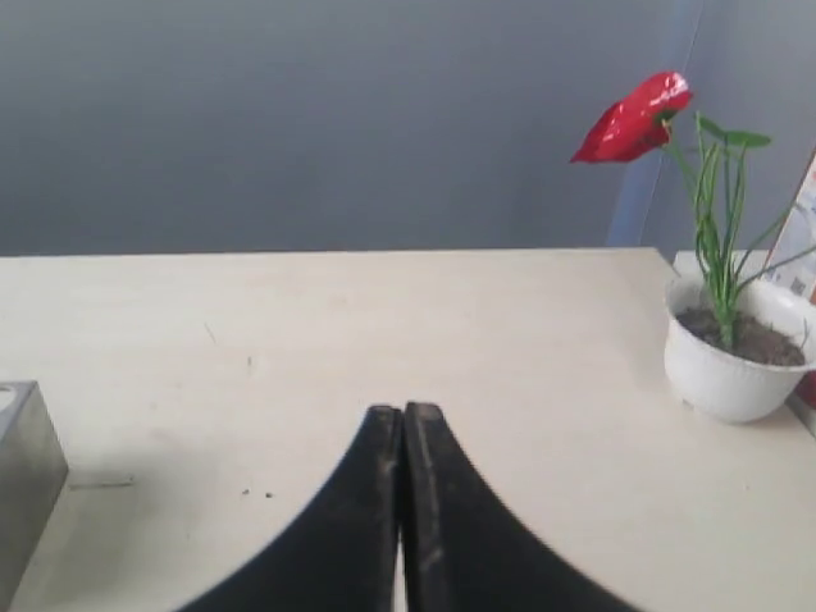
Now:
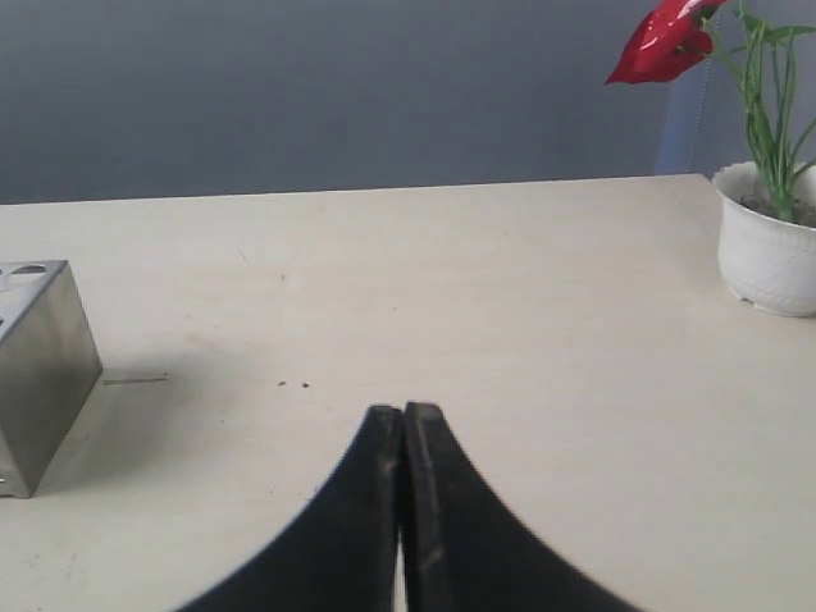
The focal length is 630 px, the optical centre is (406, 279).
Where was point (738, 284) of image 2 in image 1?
[681, 390]
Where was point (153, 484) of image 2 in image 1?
out of view
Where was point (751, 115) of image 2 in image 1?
[701, 230]
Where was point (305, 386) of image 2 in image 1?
[269, 495]
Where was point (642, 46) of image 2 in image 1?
[605, 136]
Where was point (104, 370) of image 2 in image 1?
[69, 474]
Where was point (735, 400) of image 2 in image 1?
[670, 522]
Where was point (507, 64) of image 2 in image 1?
[477, 114]
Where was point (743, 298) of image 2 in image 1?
[684, 401]
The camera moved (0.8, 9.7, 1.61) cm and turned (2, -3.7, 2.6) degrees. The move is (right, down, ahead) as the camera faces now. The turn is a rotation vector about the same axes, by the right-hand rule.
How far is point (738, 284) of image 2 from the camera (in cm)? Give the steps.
Match in image 1: (681, 390)
Lens distortion: small
Without the rotation = (681, 390) rotated by (-2, 3.7, -2.6) degrees = (738, 403)
Parallax in y = 403 − 284 = 119 px
Pixels from centre = 403 − 279 = 124 px
Depth = (focal length × move down − pixels from centre × move ahead) ÷ parallax = (630 × 9.7 − 124 × 1.61) ÷ 119 = (6111 − 199.64) ÷ 119 = 5911.36 ÷ 119 = 49.7 cm
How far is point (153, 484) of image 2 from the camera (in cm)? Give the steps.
Match in image 1: out of view, so can't triangulate
Depth ≈ 35.2 cm
